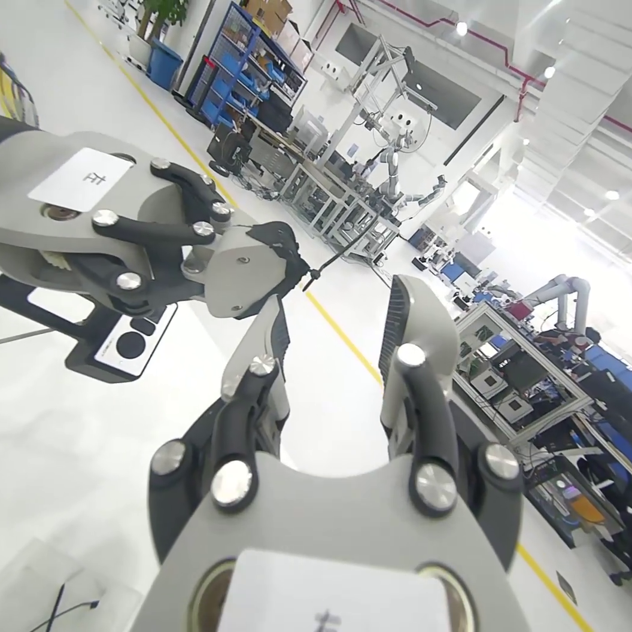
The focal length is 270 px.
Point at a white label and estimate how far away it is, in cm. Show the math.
Location: (277, 591)
Endpoints: (228, 590), (444, 590)
Size in the image = 444 − 228 = 216 px
Actual size ≈ 3.5 cm
Depth = focal length × actual size / size in the image = 270 × 3.5 / 216 = 4.4 cm
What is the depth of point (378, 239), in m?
4.466
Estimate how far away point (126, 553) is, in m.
0.247
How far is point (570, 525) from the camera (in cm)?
223.0
